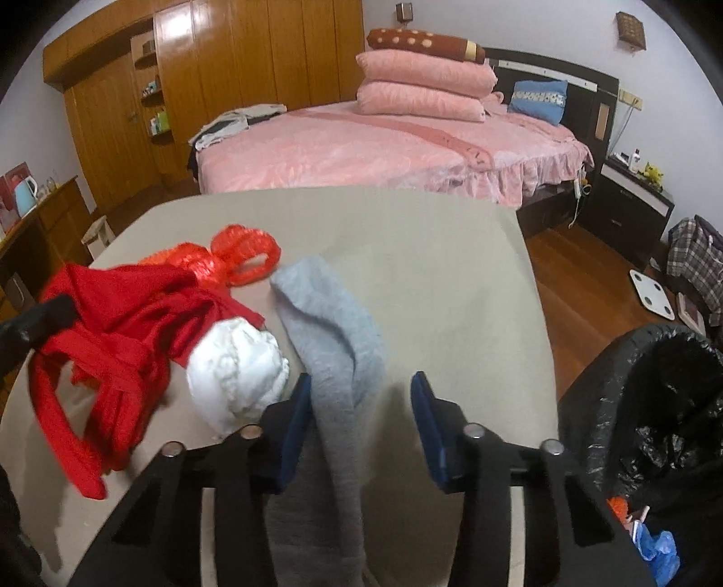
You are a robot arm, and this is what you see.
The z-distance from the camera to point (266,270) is twenty centimetres.
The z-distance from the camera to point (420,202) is twenty-nine centimetres.
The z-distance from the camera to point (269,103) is two hundred twenty-nine centimetres.
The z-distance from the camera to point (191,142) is one hundred seventeen centimetres.
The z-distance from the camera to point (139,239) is thirty centimetres.
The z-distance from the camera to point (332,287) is fifteen centimetres.
